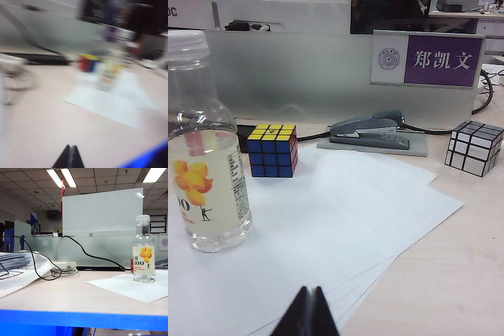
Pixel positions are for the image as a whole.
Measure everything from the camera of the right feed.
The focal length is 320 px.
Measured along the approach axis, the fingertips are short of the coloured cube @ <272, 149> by 31 centimeters.
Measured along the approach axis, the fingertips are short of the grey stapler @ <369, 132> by 42 centimeters.
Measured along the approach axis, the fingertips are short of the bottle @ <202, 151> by 17 centimeters.
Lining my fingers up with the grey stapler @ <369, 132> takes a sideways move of 5 centimeters right.
